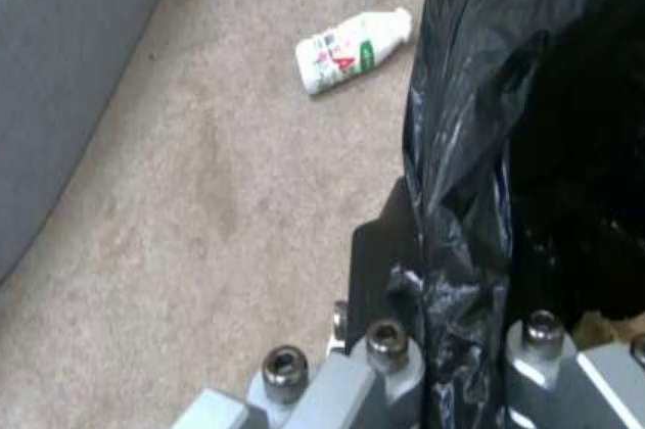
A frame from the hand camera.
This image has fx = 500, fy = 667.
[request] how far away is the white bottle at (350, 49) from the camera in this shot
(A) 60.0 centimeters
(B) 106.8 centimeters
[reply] A
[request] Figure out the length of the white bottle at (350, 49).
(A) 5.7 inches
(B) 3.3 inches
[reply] A
